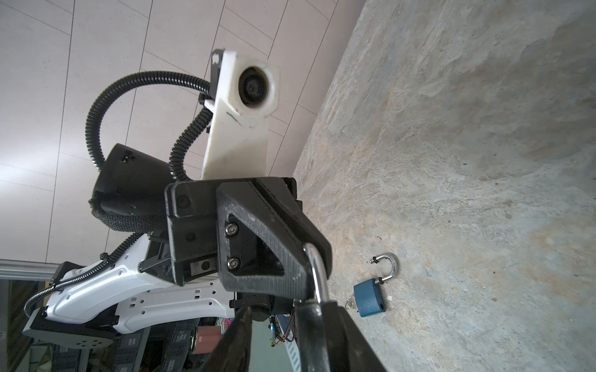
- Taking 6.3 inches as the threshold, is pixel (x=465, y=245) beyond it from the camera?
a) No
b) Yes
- b) Yes
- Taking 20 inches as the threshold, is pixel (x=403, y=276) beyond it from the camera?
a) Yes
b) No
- b) No
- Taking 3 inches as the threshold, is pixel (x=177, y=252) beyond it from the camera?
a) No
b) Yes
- b) Yes
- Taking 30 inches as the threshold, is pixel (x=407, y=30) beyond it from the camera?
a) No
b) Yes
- a) No
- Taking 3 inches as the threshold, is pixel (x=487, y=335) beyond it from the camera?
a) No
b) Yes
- b) Yes
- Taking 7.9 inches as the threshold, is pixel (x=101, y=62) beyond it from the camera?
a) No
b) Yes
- b) Yes
